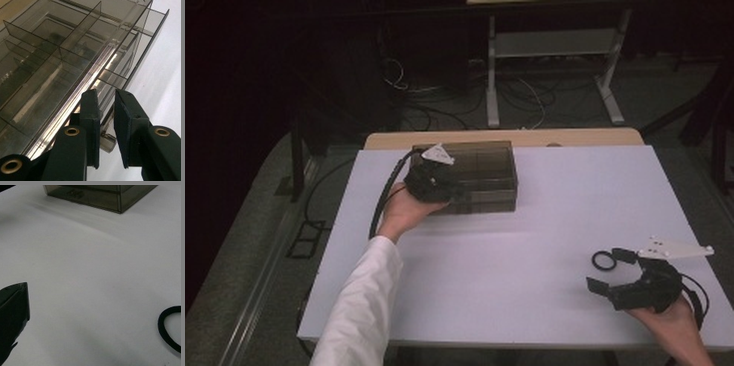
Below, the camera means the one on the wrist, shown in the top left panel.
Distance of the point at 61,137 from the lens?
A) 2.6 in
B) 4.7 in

A) 2.6 in

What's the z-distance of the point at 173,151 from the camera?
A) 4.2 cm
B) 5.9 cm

B) 5.9 cm

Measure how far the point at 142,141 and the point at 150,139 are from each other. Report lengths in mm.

7 mm

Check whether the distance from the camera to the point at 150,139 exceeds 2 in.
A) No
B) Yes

B) Yes

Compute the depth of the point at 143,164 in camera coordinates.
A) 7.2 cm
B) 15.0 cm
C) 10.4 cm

A) 7.2 cm

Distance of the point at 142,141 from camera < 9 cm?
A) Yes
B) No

A) Yes

